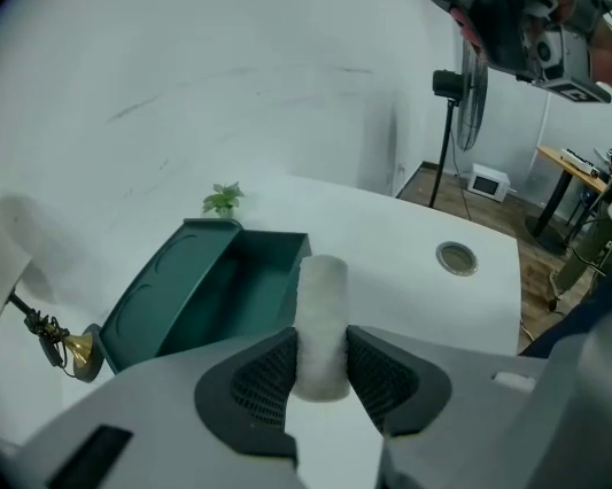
Q: Checking: how far is the box at x=216, y=294 from my camera right now (centimeters)? Tell me briefly. Not visible? Then just say 'N/A'.
A: Estimated at 23.8 cm.
Q: Can you tell how far the spot at x=257, y=129 is from the camera (centimeters)? Answer in a sentence.
A: The depth is 39.4 cm.
Q: Taking depth into account, what's the distance between the spot at x=377, y=98 and the spot at x=254, y=216 (centimeters)? Answer in a sentence.
A: My estimate is 88.8 cm.
